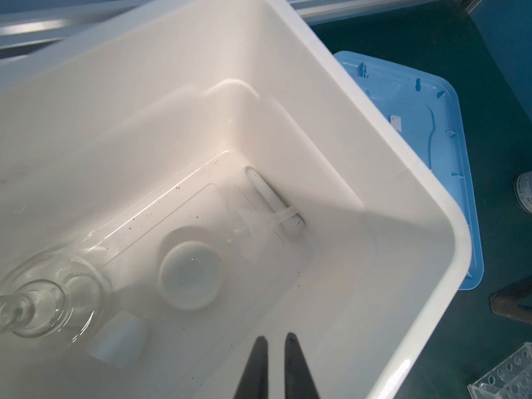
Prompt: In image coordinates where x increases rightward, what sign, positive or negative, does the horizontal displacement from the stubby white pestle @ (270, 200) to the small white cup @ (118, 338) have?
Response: Negative.

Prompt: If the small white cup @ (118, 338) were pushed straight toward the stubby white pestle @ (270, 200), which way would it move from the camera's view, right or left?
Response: Right.

